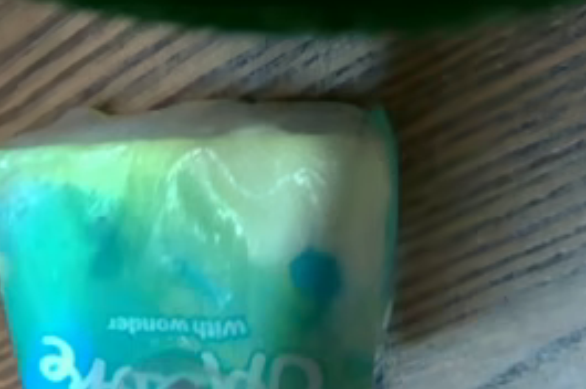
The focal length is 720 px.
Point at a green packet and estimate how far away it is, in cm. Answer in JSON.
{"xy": [193, 219], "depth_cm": 8.8}
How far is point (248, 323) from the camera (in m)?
0.09
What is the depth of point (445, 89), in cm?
10.1
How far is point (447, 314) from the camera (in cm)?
11.3
